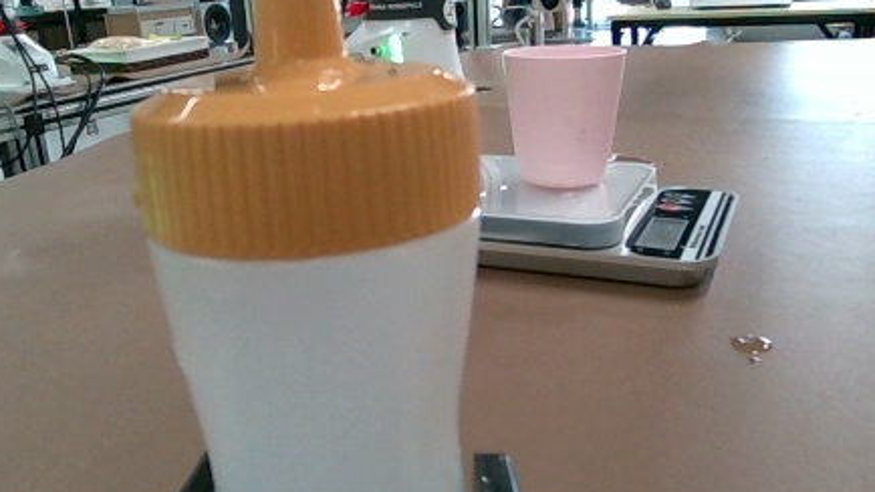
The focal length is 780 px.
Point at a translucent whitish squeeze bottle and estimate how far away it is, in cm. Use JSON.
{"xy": [311, 188], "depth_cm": 9.3}
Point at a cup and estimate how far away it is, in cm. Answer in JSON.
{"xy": [561, 87], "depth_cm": 46.1}
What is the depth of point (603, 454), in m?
0.29
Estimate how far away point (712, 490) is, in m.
0.26
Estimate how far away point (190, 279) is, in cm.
9.7
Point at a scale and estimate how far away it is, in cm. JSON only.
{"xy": [623, 228], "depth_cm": 45.1}
